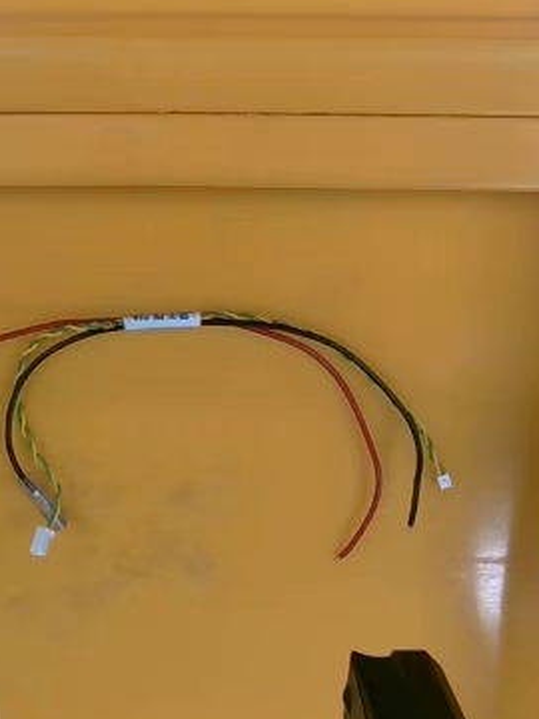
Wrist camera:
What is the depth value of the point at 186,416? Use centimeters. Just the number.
25.8
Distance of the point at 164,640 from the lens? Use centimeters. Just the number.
29.4
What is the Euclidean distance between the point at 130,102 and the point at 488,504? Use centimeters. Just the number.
18.9
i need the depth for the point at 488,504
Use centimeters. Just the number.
28.0
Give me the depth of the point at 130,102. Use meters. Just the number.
0.156
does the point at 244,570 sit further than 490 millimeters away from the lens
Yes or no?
no
